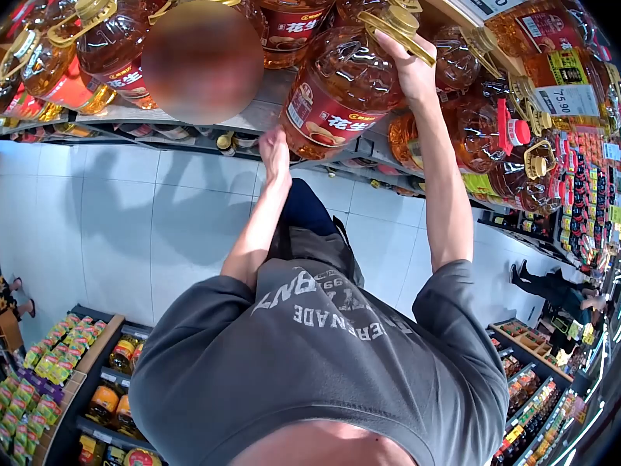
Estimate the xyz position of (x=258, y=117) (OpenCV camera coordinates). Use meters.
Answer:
(-0.113, -0.259, 0.478)

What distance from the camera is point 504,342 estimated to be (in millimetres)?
2104

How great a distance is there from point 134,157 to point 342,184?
52.33 inches

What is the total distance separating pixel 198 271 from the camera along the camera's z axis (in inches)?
52.56

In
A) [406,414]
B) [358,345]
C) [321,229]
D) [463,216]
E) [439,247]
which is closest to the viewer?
[406,414]

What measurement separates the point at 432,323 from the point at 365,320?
0.354 feet

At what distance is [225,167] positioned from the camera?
4.162 feet

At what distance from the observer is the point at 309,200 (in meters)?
0.79

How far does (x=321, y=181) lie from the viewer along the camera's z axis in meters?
1.41

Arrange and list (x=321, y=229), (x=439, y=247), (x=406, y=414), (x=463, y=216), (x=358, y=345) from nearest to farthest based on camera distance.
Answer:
(x=406, y=414), (x=358, y=345), (x=463, y=216), (x=439, y=247), (x=321, y=229)

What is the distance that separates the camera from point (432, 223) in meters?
0.32

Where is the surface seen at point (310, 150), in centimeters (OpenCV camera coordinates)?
(0.1, -16.1, 44.5)

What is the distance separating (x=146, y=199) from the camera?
1.20m

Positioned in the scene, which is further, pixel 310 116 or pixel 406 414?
pixel 310 116

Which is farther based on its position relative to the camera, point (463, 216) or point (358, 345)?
point (463, 216)

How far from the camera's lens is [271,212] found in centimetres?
41.3

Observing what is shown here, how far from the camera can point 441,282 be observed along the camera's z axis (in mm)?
290

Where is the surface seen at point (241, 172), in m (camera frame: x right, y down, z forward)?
(-0.398, -0.354, 1.312)

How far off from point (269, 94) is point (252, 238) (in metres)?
0.34

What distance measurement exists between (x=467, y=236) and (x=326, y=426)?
29.2 cm

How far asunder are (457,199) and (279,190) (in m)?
0.29

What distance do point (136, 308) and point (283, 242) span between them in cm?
148.5
